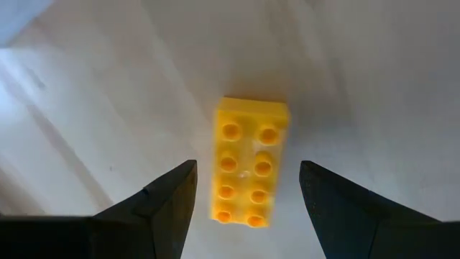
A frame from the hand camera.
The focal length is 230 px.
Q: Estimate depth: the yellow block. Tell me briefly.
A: The camera is 10.0 centimeters from the yellow block.
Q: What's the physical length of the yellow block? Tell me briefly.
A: It's about 6.3 centimeters long.
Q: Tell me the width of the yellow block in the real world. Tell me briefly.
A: About 2.9 centimeters across.
